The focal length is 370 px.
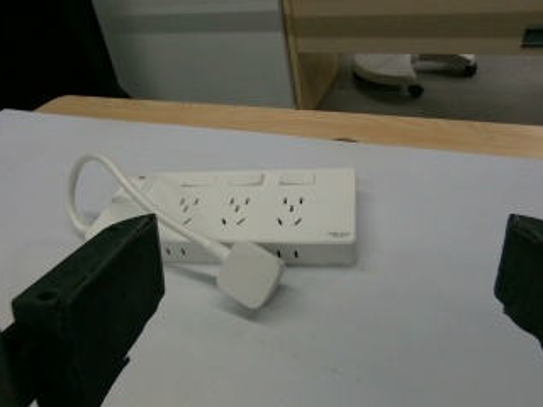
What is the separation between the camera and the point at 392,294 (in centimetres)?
23.8

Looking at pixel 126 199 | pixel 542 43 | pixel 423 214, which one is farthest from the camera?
pixel 542 43

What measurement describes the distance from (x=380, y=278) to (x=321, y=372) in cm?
7.6

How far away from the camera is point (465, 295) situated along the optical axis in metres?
0.23

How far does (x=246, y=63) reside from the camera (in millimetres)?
1545

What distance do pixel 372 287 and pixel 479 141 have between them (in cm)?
23.9

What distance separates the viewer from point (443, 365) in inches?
7.79

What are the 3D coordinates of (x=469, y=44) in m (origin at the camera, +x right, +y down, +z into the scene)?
(0.670, -0.538, 1.201)

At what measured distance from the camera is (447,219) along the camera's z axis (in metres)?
0.28

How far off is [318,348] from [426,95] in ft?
5.67

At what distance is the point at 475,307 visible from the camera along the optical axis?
0.22 metres

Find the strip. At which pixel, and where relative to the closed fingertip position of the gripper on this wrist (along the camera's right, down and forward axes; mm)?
[253,214], offset (-29, 2, 173)

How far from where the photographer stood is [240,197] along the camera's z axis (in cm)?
30.3

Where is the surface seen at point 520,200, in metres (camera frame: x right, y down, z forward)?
(0.198, -0.002, 0.280)

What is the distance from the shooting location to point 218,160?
39.9cm

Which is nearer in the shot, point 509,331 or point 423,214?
point 509,331

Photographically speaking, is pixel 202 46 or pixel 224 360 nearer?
pixel 224 360

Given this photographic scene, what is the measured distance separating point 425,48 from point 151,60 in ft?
3.89
